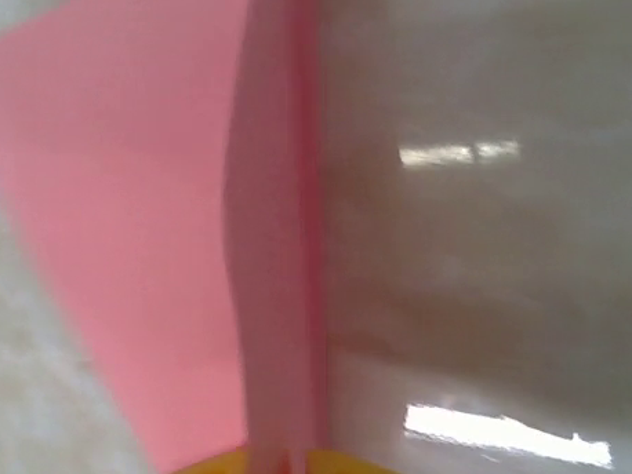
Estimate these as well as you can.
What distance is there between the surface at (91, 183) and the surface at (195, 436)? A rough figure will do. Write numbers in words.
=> Seven centimetres
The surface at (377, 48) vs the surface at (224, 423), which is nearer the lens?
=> The surface at (377, 48)
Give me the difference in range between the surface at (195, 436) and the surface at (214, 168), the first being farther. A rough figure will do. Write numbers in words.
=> Two centimetres
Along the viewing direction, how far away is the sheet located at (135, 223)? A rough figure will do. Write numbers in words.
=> Thirteen centimetres
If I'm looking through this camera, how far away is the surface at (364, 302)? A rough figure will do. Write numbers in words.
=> Eleven centimetres
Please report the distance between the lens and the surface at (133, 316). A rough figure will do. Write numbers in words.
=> Fourteen centimetres
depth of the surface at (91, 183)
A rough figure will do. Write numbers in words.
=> Thirteen centimetres
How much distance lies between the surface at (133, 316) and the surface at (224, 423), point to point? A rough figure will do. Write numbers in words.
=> Four centimetres
